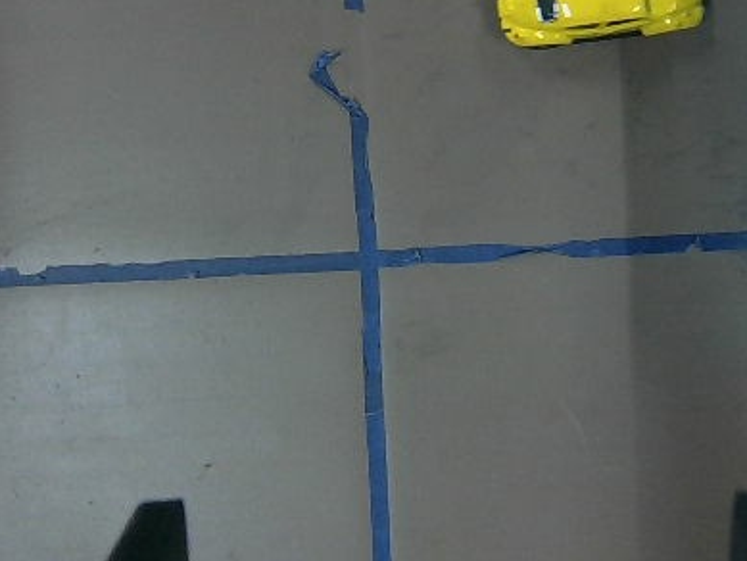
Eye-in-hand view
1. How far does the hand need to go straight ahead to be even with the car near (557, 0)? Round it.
31 centimeters
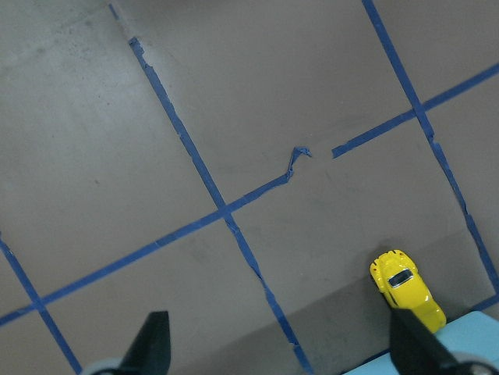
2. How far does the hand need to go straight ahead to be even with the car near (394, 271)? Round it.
22 centimeters
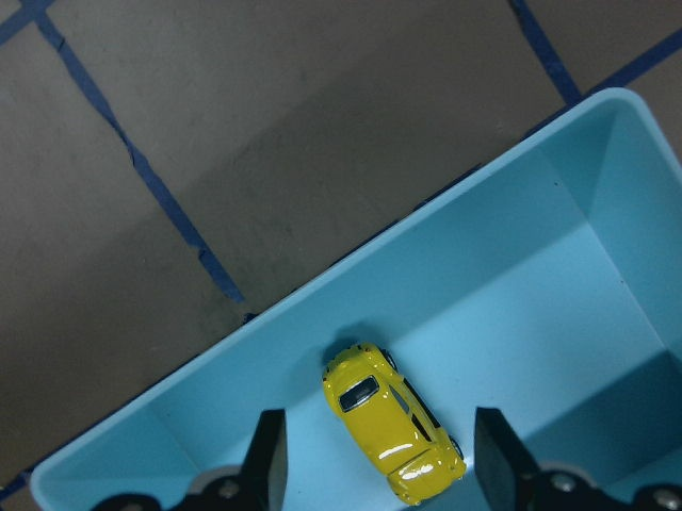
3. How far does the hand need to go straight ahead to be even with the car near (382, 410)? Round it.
12 centimeters
